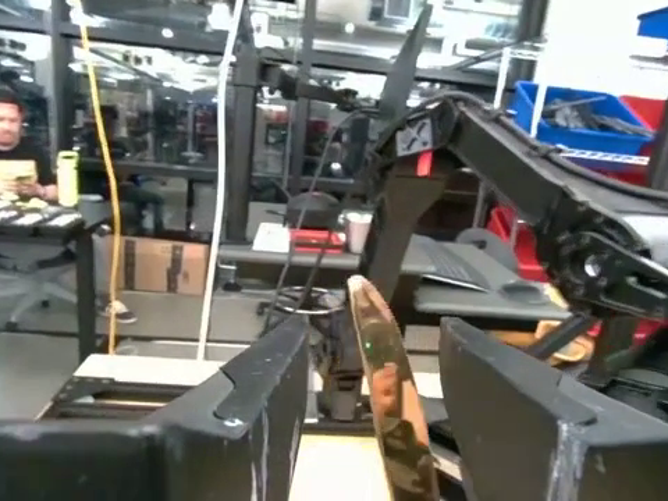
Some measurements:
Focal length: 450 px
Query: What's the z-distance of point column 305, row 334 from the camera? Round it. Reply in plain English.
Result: It's about 0.1 meters away.
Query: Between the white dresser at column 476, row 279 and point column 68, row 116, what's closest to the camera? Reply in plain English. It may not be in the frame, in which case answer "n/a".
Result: n/a
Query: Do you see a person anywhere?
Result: Yes.
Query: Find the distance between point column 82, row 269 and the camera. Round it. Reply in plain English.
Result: It's roughly 2.0 meters from the lens.
